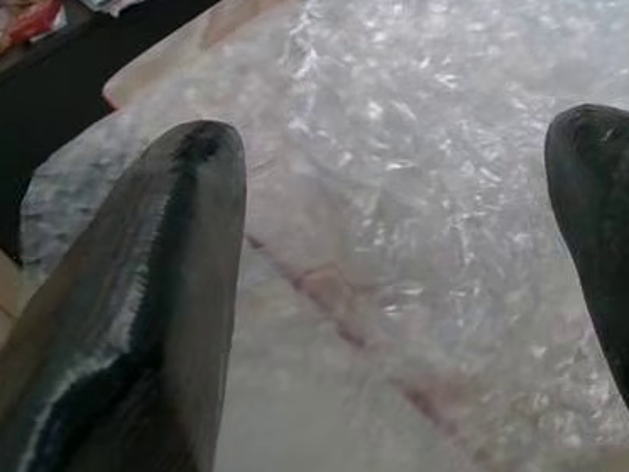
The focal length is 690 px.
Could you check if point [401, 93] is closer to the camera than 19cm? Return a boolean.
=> True
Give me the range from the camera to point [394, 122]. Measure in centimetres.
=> I'd say 12.8cm.
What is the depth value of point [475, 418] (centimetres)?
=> 11.9cm from the camera.
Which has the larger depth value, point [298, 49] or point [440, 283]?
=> I'd go with point [298, 49].
